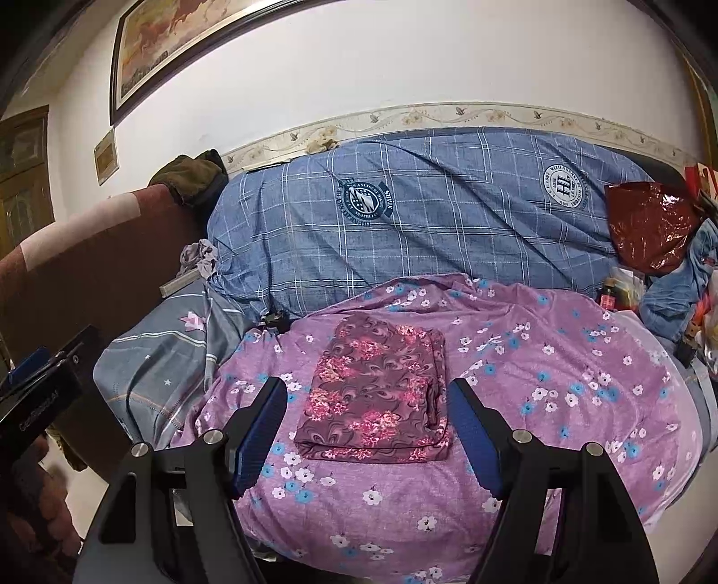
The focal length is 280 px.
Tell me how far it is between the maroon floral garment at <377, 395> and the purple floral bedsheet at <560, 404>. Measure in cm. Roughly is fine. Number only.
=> 29
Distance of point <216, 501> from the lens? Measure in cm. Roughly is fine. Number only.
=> 5
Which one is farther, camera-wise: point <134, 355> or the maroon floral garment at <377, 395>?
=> point <134, 355>
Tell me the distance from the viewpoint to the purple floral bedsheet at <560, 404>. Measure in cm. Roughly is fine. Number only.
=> 33
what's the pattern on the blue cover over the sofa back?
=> It has a plaid pattern of thin pale lines, with round emblems printed on it.
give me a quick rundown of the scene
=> A folded dark cloth with pinkish flowers lies on a purple flowered sheet, between two black gripper jaws with blue pads. Behind it is a sofa back draped in blue fabric, with clutter including a shiny dark red bag on the right. A hand and another black device show at the left edge.
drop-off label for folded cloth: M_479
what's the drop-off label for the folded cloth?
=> The drop-off label for the folded cloth is M_479.
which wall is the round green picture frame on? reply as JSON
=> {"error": "no round green frame in view; the large frame is dark and straight-edged", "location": "upper left of the wall behind the sofa"}
